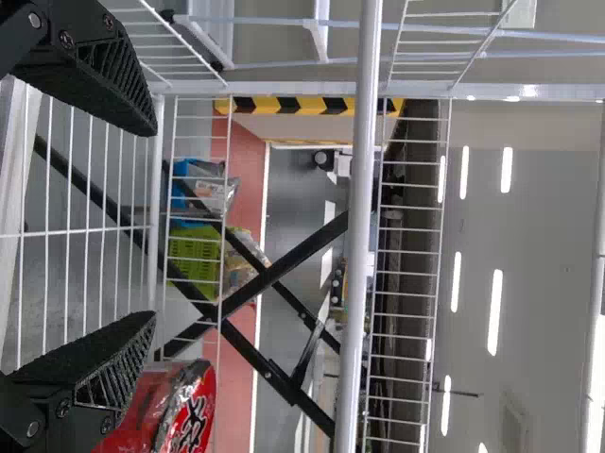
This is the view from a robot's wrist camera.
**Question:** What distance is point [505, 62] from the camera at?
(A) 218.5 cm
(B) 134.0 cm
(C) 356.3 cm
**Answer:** (B)

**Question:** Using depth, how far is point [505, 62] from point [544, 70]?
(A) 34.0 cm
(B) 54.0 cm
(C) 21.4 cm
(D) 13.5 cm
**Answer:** (D)

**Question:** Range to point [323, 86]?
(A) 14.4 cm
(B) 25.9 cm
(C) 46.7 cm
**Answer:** (C)

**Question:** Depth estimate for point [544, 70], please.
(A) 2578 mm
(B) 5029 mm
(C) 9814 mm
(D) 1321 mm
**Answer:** (D)

